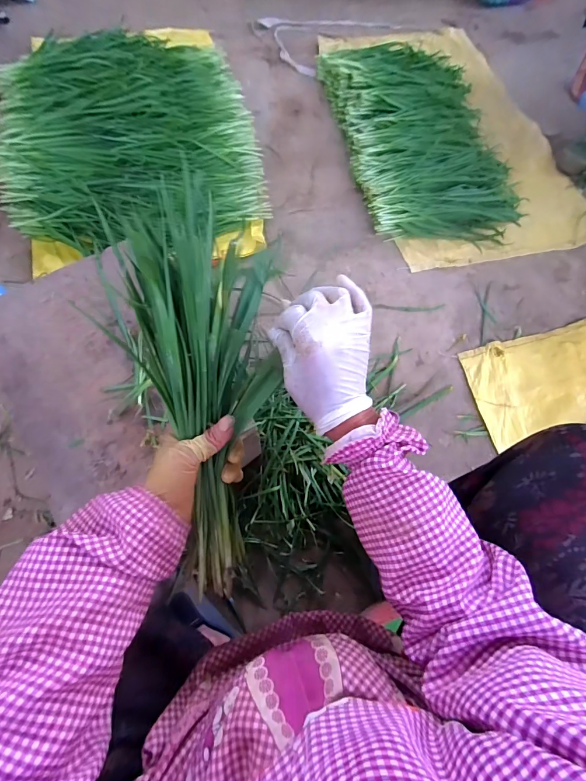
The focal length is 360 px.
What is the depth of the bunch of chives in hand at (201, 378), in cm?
35.6
